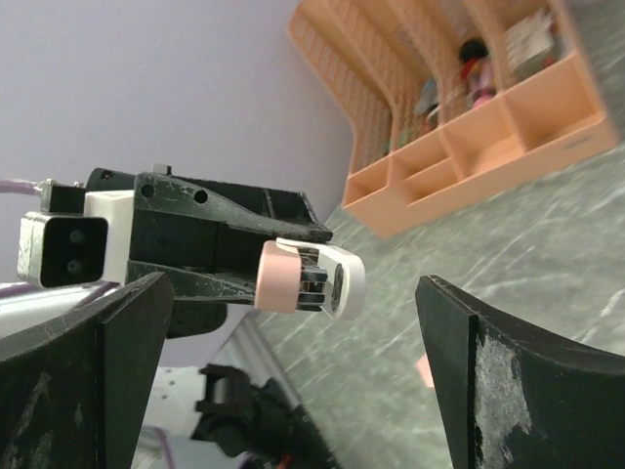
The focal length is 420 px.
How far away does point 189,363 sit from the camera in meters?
0.817

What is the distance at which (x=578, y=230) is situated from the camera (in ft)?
1.419

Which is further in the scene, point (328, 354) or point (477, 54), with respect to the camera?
point (477, 54)

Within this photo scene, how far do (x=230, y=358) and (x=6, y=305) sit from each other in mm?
475

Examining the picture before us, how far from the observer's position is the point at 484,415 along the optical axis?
0.304ft

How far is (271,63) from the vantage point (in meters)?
0.716

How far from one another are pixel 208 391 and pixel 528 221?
0.417 m

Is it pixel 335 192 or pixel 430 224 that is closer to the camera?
pixel 430 224

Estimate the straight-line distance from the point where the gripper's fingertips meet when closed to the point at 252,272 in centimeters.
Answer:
12.5

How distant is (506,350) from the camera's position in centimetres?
8.2

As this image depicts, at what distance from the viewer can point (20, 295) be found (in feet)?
1.232

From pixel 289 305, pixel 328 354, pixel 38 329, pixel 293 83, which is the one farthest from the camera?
pixel 293 83

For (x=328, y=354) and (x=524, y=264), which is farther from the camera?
(x=328, y=354)

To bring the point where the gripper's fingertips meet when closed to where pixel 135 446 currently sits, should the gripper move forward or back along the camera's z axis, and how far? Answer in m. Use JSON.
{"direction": "back", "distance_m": 0.031}

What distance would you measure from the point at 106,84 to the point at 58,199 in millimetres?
468

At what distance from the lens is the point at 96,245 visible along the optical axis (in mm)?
254

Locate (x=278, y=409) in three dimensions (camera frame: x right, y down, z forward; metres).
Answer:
(-0.046, 0.237, 0.572)

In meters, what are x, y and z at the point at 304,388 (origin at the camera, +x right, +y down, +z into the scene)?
(-0.012, 0.219, 0.605)

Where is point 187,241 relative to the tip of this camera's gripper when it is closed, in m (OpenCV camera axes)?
(-0.070, -0.014, 0.109)

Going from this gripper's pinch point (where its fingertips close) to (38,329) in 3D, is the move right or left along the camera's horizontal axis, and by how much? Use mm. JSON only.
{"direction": "left", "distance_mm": 56}

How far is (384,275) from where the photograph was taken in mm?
611

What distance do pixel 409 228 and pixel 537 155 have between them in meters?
0.199

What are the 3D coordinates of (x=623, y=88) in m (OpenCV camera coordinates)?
(0.358, -0.168, 0.483)

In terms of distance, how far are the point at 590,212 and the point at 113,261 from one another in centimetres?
44.5

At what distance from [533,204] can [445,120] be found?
0.162m

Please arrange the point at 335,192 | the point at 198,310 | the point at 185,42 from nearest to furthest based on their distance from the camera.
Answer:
the point at 198,310 < the point at 185,42 < the point at 335,192

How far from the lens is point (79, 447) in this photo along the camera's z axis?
0.090m
